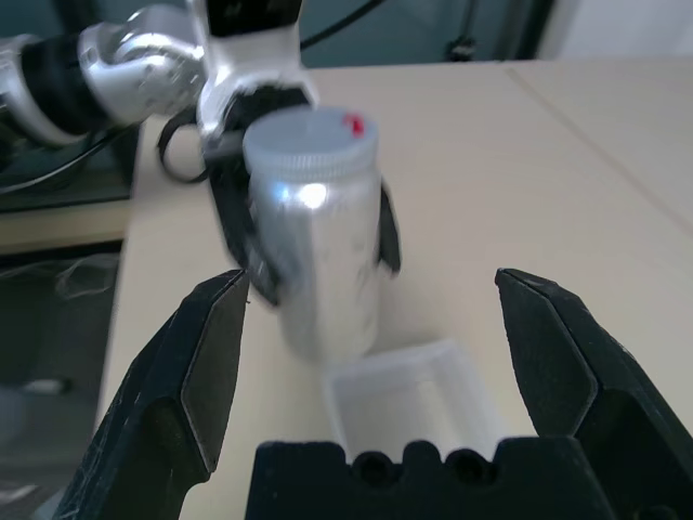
Question: I want to know how far the bottle near (314, 237) is from the box near (406, 406). (in m) Reply in plain English.
Answer: I get 0.192 m.

Question: Which has more distance from the camera: the bottle near (314, 237) or point (136, 217)? Reply in plain English.
Answer: The farther one is point (136, 217).

Question: Camera-wise, point (573, 333) or the box near (406, 406), which is closer? Reply in plain English.
Answer: Point (573, 333) is nearer.

Question: How far into the scene is point (539, 273), counting from the camera in m? Reply in plain English.
Answer: Depth: 0.402 m.

Question: Judging from the image, how far is point (383, 393) from point (227, 83) in m? Reply in plain English.
Answer: roughly 0.233 m

Question: Does the camera see point (383, 393) at a greater distance than point (227, 83)?
Answer: yes

